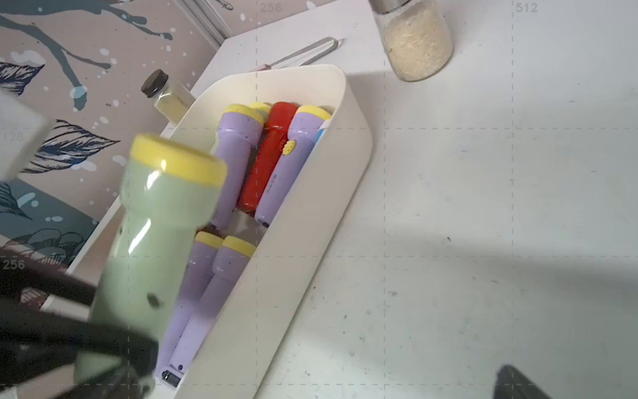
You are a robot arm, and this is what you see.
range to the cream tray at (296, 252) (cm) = 26.8
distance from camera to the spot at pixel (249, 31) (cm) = 70.4
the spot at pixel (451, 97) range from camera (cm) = 32.3
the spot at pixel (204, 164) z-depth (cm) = 15.8
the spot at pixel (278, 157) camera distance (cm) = 36.5
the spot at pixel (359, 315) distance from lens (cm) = 26.4
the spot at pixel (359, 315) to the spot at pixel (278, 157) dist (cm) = 17.3
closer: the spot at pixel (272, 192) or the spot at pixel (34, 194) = spot at pixel (272, 192)
